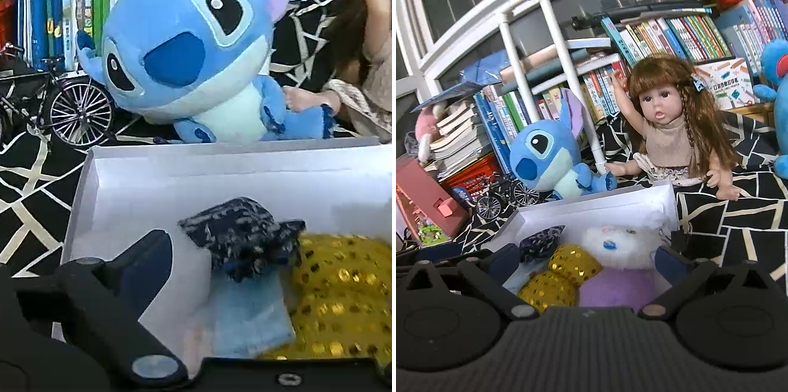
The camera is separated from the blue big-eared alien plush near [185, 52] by 31 centimeters.
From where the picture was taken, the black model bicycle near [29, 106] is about 41 centimeters away.
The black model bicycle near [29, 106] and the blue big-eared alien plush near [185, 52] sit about 19 centimeters from each other.
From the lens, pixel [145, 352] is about 7 centimeters away.
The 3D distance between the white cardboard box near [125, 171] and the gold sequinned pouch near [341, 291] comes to 20 centimeters.
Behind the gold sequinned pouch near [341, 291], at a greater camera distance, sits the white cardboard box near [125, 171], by 13 centimeters.
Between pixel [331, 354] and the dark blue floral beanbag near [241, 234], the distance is 9 centimeters.
